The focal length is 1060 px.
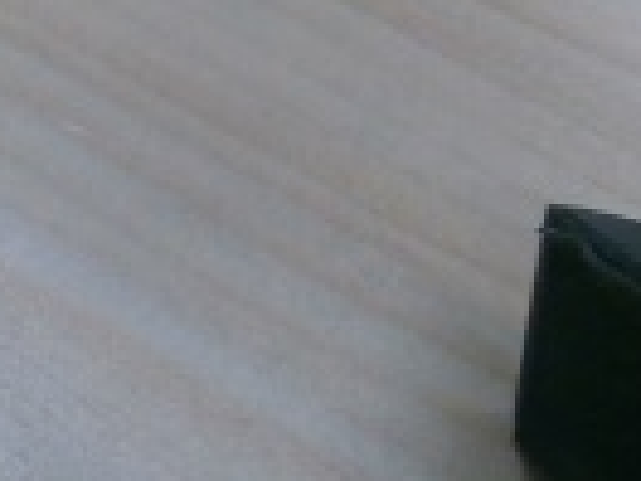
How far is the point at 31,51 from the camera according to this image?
0.121 meters

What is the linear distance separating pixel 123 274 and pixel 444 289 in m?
0.034

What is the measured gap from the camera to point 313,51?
12.9 cm

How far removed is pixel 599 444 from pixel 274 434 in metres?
0.031

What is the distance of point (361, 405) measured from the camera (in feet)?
0.358

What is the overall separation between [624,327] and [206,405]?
0.131 feet

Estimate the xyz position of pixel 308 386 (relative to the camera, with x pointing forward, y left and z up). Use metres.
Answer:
(0.109, 0.002, -0.015)

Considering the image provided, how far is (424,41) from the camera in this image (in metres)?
0.133

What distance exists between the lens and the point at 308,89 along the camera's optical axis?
126 millimetres

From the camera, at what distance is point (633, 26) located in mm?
140

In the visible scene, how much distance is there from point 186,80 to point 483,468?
5.3 centimetres

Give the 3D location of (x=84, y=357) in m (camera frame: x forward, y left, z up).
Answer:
(0.105, 0.024, -0.012)

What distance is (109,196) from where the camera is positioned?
114 millimetres

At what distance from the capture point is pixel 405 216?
0.396 ft

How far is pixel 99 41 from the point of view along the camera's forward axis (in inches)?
4.88

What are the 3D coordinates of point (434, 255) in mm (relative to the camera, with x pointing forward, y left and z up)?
(119, -11, -1)

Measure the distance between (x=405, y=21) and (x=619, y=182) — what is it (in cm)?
3.1
